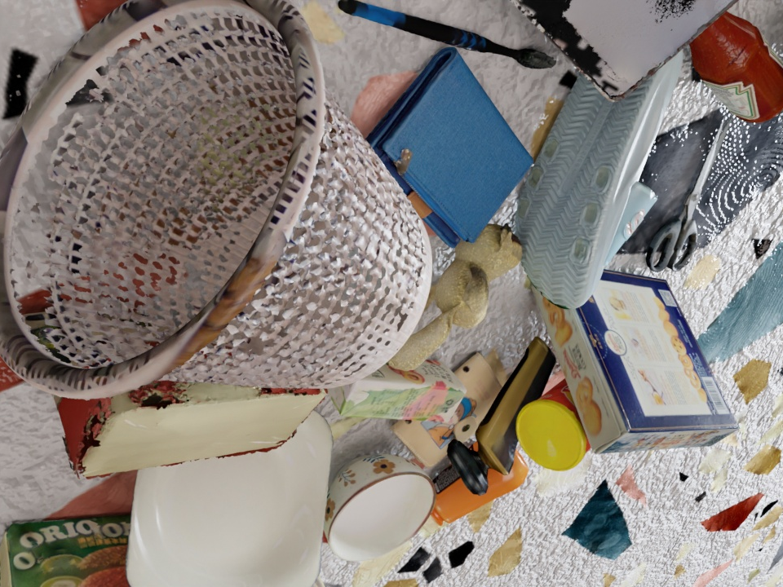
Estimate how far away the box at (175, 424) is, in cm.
52.9
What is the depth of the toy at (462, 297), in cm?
64.2
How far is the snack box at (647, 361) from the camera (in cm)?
73.5
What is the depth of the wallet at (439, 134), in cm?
58.1
